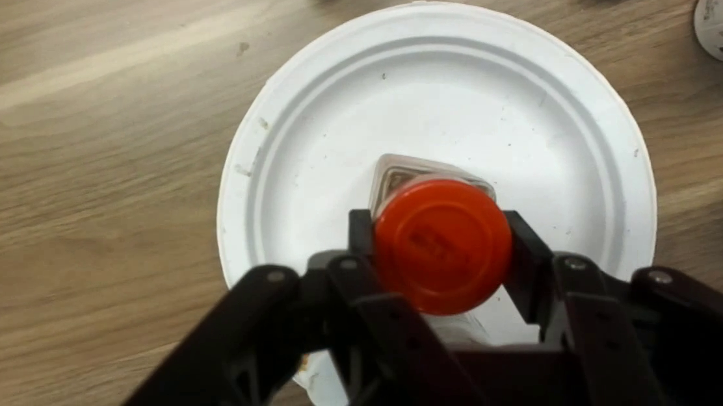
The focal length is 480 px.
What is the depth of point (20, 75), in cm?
25.5
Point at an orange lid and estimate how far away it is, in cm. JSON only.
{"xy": [442, 229], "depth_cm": 14.6}
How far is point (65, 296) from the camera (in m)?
0.27
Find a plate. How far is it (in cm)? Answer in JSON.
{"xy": [437, 82], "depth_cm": 24.9}
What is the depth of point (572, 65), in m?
0.23
